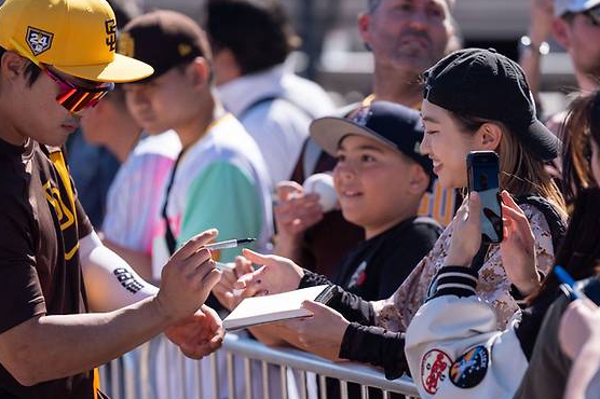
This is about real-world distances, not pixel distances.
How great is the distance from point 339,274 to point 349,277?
0.15 m

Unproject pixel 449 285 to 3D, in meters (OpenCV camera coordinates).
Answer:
(0.39, 0.22, 5.80)

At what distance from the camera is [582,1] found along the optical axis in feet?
35.0

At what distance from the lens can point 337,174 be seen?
8.54 m

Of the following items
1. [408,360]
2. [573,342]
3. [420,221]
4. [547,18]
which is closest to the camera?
[573,342]

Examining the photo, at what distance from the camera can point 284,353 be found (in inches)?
322

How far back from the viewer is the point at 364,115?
8.57 m

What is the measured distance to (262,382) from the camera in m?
8.88

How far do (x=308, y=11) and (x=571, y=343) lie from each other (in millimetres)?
18209

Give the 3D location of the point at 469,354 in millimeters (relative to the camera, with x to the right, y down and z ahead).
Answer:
(433, 394, 5643)

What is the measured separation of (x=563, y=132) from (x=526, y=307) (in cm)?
53

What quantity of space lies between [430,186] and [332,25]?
13.7 meters

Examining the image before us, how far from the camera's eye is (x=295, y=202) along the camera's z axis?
29.9 ft

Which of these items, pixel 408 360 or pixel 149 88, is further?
pixel 149 88

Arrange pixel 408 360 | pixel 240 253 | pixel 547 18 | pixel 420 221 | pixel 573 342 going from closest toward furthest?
1. pixel 573 342
2. pixel 408 360
3. pixel 420 221
4. pixel 240 253
5. pixel 547 18

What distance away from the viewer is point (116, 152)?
40.9 feet

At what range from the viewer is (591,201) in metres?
5.52

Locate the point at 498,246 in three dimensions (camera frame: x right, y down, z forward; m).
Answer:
(0.57, 0.13, 6.36)

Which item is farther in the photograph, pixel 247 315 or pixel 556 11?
pixel 556 11

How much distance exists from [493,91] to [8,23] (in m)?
1.46

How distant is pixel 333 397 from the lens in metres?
7.87

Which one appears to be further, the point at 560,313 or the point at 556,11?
the point at 556,11

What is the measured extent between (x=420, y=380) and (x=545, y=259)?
69 cm
